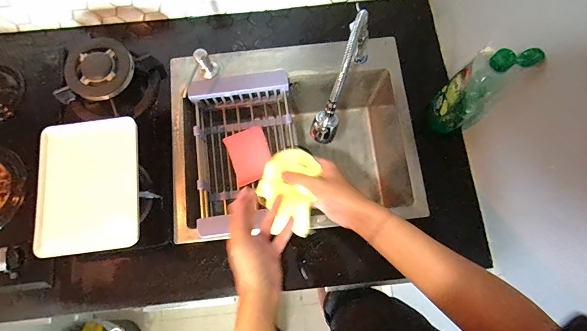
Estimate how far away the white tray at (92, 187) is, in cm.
58.0
